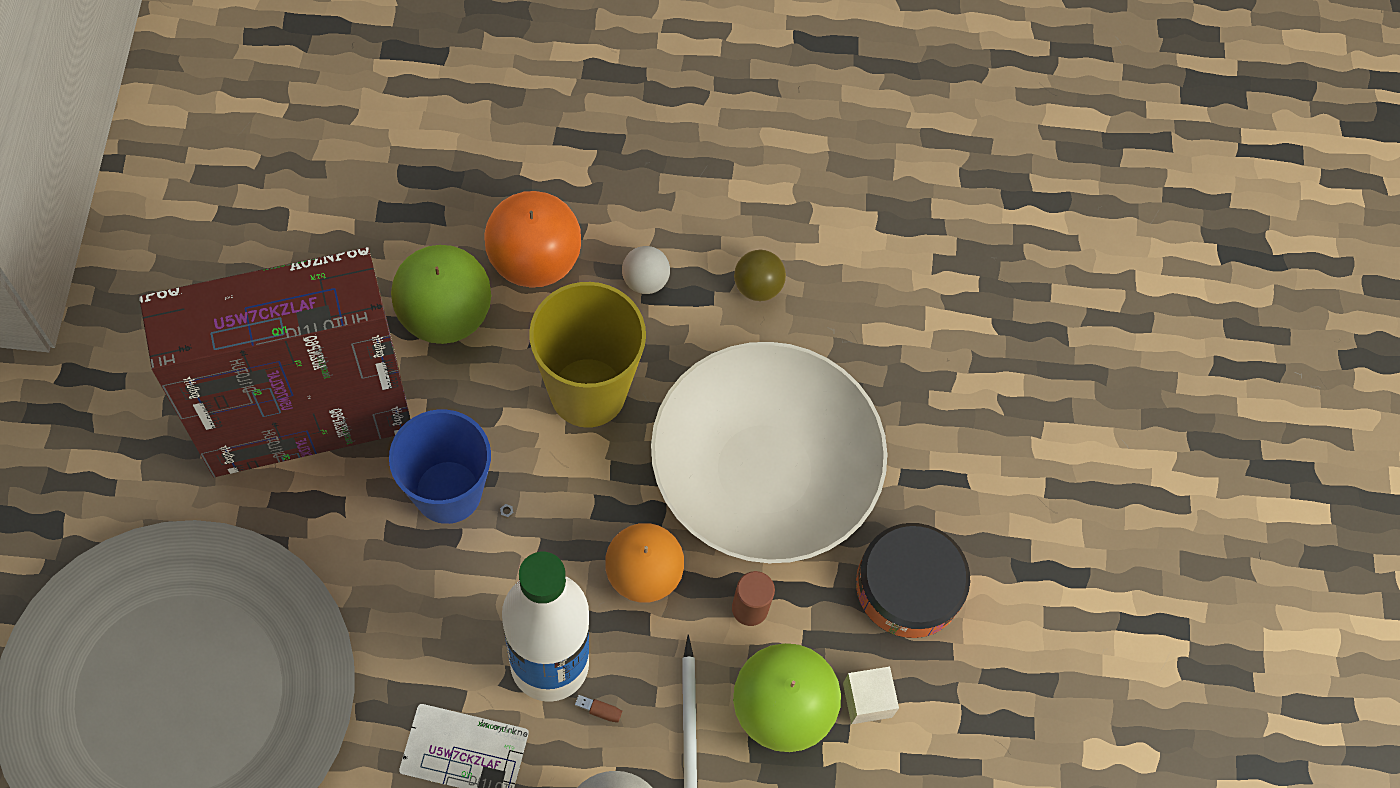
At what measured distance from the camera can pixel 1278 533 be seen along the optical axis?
1425 millimetres

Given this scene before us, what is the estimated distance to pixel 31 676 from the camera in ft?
4.300

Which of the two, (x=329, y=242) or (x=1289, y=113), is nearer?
(x=329, y=242)

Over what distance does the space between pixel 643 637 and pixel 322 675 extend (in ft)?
0.798

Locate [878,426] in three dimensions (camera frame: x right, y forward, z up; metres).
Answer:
(0.140, 1.391, -0.026)

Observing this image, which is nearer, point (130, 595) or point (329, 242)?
point (130, 595)

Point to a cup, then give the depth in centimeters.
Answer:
(441, 464), 140.3 centimeters

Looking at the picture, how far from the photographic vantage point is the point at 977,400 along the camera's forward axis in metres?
1.455

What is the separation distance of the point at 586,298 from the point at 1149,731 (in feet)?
1.789

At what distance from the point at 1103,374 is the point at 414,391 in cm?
56.8

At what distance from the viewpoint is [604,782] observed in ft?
3.953

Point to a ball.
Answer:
(760, 275)

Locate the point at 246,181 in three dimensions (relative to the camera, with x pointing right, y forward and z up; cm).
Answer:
(-38.3, 149.5, 18.0)

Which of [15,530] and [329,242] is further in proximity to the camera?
[329,242]

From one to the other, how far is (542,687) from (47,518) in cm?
41.5

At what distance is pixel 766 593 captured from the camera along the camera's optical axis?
1326 millimetres

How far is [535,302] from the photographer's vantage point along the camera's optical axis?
57.76 inches

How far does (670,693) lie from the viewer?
4.417ft

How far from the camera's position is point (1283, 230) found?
1.535m
